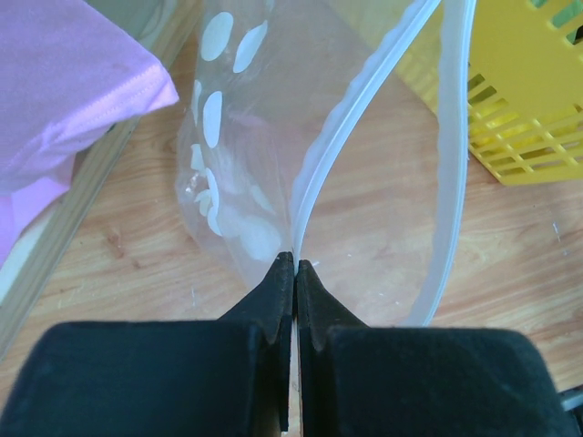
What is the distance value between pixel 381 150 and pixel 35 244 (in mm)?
355

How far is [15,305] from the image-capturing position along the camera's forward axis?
32.3cm

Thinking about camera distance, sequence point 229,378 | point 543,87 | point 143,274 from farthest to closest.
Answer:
point 143,274 → point 543,87 → point 229,378

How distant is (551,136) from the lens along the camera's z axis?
296 millimetres

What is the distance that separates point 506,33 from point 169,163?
1.061ft

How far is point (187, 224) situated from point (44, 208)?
125 millimetres

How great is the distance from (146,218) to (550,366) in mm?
477

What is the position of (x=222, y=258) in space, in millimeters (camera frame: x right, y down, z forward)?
(-77, 37, 367)

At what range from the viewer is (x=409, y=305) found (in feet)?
1.277

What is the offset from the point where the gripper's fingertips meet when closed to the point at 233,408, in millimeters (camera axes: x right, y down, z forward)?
(-5, -1, -117)

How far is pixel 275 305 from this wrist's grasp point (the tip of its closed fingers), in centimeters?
5.7

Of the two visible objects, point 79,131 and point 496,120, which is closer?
point 79,131

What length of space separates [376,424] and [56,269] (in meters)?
0.415

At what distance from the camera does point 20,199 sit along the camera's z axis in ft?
0.958

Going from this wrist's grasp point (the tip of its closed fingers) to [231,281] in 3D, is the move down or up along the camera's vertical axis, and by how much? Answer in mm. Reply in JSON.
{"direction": "down", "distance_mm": 44}

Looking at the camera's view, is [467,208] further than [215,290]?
Yes

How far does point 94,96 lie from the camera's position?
16.5 cm

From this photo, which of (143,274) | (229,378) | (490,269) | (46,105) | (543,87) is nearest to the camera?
(229,378)

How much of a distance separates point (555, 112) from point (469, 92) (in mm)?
78

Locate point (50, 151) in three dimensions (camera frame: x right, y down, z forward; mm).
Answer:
(-127, -36, 180)

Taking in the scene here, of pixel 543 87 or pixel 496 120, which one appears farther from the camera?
pixel 496 120

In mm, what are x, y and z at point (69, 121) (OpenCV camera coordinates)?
(-110, -49, 171)

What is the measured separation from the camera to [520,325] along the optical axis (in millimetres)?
400

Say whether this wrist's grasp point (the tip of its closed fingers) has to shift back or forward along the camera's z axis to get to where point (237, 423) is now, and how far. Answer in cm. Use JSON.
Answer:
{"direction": "back", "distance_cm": 11.8}

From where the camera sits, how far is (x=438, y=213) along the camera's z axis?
403 mm

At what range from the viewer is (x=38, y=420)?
2.9cm

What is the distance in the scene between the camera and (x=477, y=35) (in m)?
0.276
